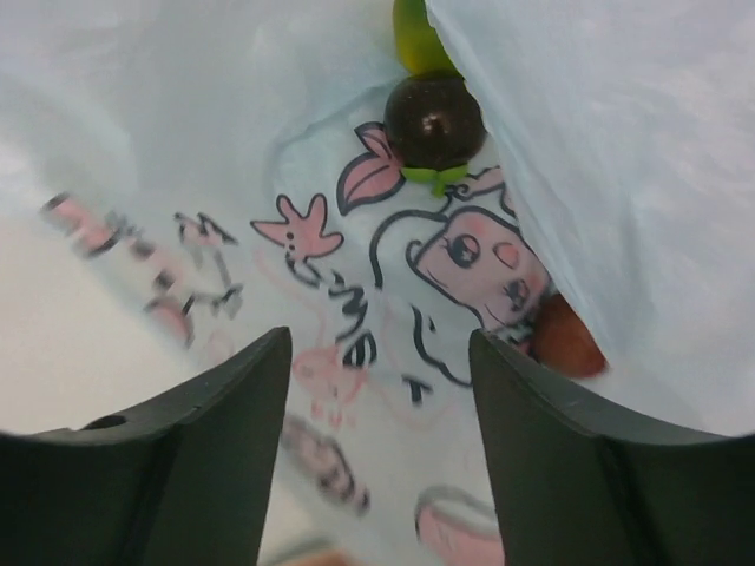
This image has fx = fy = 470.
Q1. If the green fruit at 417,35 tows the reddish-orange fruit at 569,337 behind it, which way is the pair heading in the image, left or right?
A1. left

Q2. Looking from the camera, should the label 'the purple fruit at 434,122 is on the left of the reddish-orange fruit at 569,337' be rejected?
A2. no

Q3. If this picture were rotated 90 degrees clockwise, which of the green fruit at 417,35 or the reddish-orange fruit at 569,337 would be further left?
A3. the reddish-orange fruit

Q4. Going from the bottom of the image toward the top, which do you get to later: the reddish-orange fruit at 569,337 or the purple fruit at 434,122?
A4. the purple fruit

